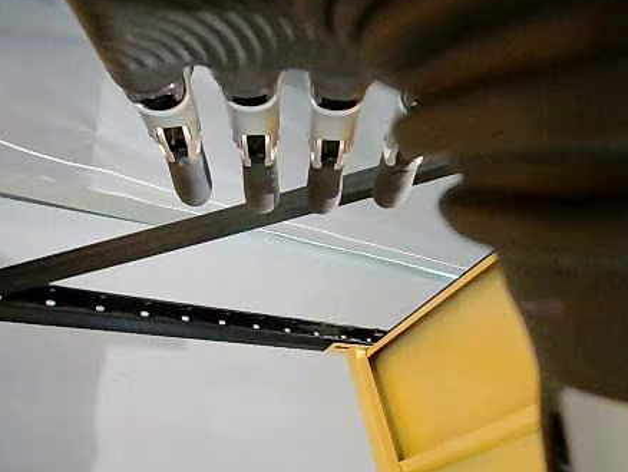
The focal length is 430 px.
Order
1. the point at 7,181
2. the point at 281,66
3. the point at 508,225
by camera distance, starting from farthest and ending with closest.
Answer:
1. the point at 7,181
2. the point at 281,66
3. the point at 508,225

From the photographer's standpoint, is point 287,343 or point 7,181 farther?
point 7,181

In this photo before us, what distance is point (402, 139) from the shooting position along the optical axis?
0.077m

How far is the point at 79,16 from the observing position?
78 mm

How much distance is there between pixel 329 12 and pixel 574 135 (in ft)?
0.126

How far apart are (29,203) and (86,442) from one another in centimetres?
50.8

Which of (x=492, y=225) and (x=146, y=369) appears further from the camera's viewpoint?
(x=146, y=369)

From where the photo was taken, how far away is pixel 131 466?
25.85 inches

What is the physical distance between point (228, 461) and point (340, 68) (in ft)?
2.661

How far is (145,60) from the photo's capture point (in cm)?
8.5

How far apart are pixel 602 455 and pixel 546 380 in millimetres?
11

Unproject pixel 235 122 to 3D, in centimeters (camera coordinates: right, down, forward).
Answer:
(-2.3, -3.3, 13.3)

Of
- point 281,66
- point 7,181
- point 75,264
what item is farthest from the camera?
point 7,181

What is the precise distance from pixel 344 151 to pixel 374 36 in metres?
0.086

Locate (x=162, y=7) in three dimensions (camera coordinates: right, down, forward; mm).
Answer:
(-24, -36, 73)

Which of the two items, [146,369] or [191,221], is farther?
[146,369]

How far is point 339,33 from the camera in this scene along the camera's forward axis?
0.237 ft

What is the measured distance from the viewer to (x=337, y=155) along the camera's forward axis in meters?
0.154

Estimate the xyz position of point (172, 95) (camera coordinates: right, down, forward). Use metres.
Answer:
(-0.033, -0.033, 0.105)

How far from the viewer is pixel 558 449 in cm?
6.2

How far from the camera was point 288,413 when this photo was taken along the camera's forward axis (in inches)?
34.26

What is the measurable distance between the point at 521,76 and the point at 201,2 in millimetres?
49

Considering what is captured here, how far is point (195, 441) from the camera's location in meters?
0.737
